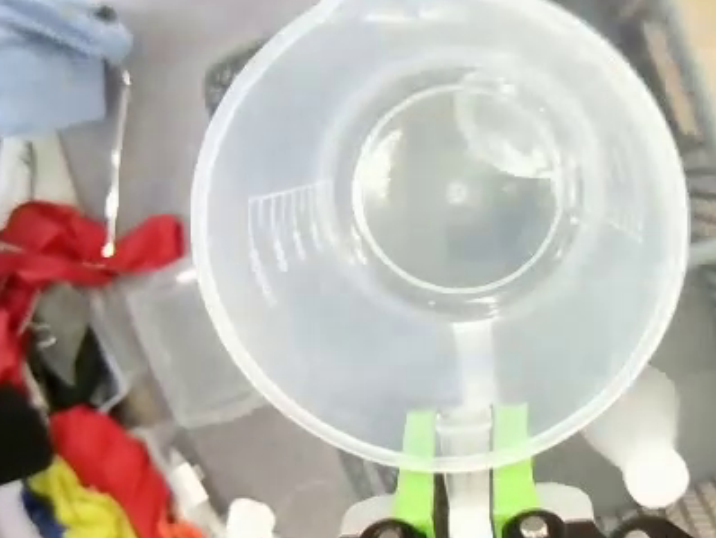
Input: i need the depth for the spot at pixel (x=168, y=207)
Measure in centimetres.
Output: The depth is 157.4cm.
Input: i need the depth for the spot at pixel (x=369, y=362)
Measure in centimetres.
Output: The depth is 16.0cm.
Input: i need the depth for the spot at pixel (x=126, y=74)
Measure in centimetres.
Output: The depth is 155.9cm.
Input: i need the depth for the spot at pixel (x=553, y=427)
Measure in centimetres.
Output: The depth is 11.9cm.
